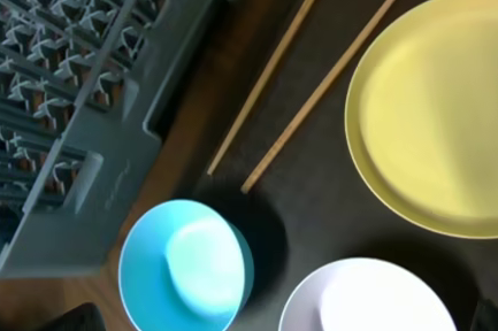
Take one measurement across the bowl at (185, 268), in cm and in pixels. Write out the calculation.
Real size ~ 11.5 cm
Opposite edges: (138, 330), (225, 220)
Size in the image = sqrt((225 - 138)**2 + (330 - 220)**2) = 140 px
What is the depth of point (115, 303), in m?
0.38
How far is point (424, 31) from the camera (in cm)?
29.6
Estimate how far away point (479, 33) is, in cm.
28.4
